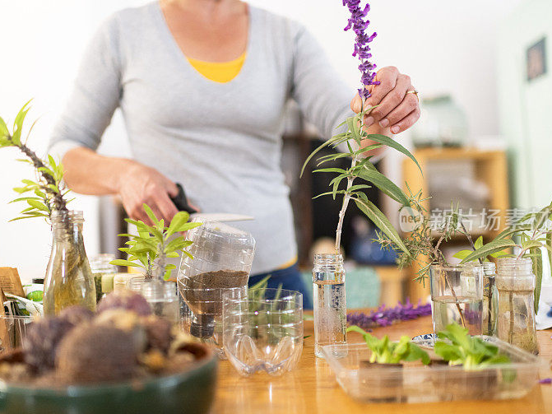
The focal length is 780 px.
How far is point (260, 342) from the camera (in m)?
0.82
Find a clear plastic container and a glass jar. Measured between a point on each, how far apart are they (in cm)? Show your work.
Clear plastic container: at (430, 376), depth ≈ 70.8 cm
Glass jar: at (329, 301), depth ≈ 86.3 cm
Gap across the image ≈ 9.2 cm
Depth gap = 86.3 − 70.8 = 15.5 cm
Distance = √(gap across the image² + depth gap²) = √(9.2² + 15.5²) = 18.0 cm
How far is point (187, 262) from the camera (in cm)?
88.3
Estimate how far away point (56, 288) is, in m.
0.82
